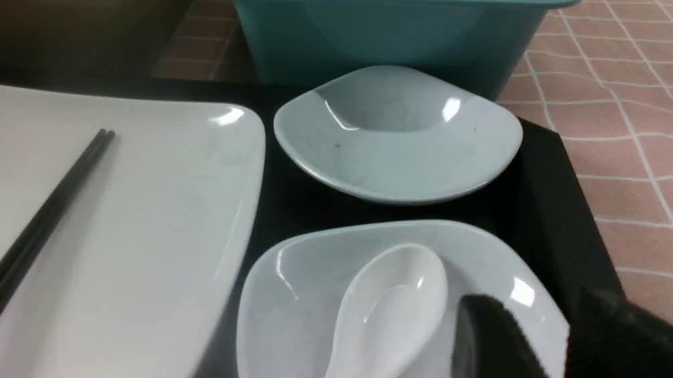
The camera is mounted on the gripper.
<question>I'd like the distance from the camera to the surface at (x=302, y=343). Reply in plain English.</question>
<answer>As far as I can tell, the surface at (x=302, y=343) is 26.9 cm from the camera.</answer>
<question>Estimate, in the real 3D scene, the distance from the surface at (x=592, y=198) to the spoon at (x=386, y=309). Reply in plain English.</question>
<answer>The estimated distance from the spoon at (x=386, y=309) to the surface at (x=592, y=198) is 16.0 cm.</answer>
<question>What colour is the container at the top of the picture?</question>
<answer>The container is teal.</answer>
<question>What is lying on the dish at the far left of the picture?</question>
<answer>It is a pair of thin, dark sticks that look like chopsticks.</answer>
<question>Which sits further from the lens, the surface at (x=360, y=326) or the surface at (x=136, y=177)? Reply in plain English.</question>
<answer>Of the pair the surface at (x=136, y=177) and the surface at (x=360, y=326), the one farther out is the surface at (x=136, y=177).</answer>
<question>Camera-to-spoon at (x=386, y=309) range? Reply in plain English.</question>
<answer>The camera's distance to the spoon at (x=386, y=309) comes out to 28.5 cm.</answer>
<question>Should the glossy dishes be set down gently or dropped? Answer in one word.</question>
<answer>Gently</answer>
